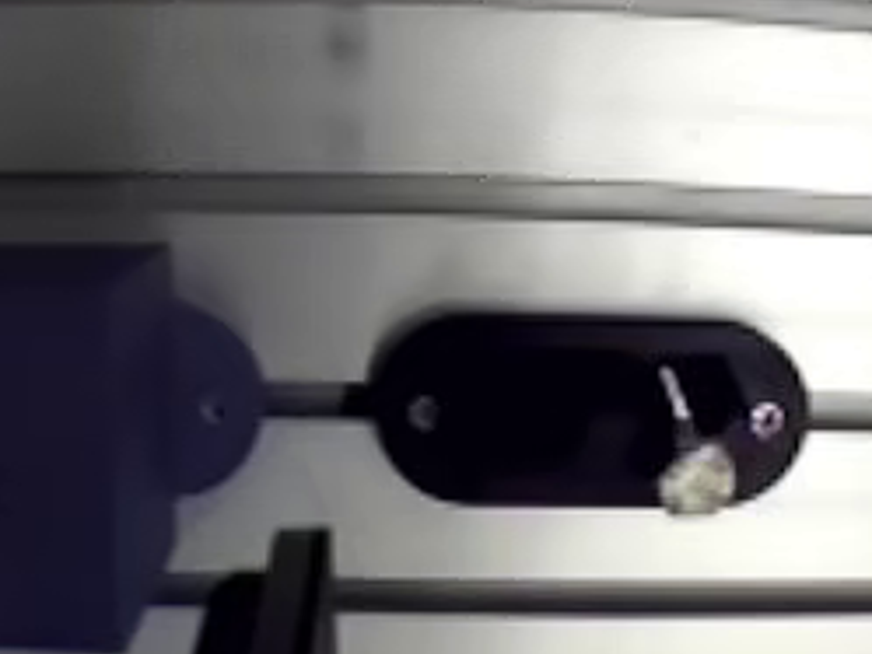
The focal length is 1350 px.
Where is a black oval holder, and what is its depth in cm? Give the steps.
Location: (509, 407)
Edges: (355, 402), (810, 418)
Apparent span = √((810 - 355)² + (418 - 402)²) = 455 px
Physical span ≈ 10.9 cm
Depth = focal length · physical span / apparent span = 1350 · 10.9 / 455 = 32.3 cm
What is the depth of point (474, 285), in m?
0.319
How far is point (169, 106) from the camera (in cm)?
30.7
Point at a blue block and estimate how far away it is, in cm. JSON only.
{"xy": [1, 522], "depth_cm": 25.7}
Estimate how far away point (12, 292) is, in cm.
25.0
